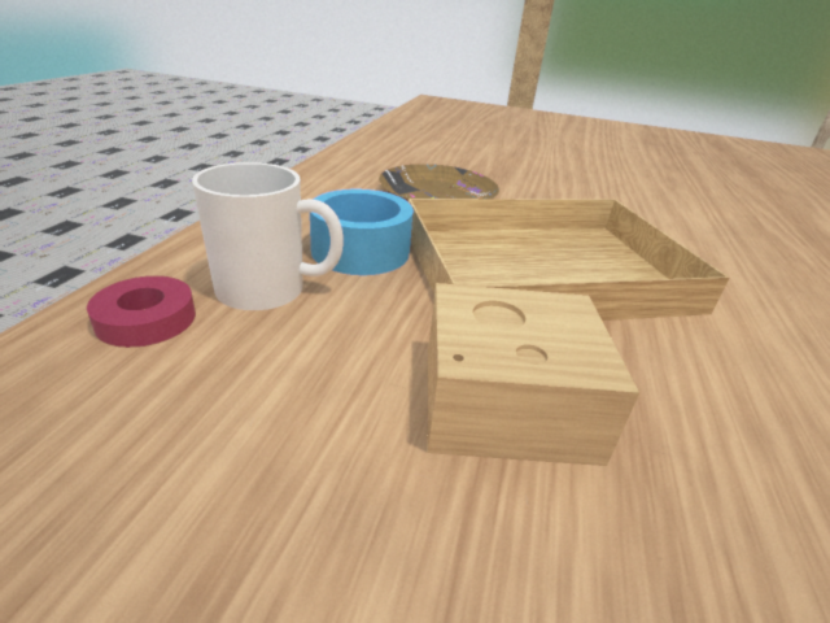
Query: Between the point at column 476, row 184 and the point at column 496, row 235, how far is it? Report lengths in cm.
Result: Approximately 15 centimeters.
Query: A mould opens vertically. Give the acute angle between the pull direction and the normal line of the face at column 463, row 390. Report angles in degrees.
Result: Approximately 90°.
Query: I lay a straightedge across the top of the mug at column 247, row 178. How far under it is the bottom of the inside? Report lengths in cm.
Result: Approximately 9 centimeters.
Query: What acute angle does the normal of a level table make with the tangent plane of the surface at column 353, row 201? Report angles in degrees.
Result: Approximately 0°.
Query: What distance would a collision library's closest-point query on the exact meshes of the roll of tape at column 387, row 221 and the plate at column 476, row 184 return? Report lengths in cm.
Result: Approximately 7 centimeters.
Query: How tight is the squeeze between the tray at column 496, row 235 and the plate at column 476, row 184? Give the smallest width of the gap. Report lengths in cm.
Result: Approximately 3 centimeters.
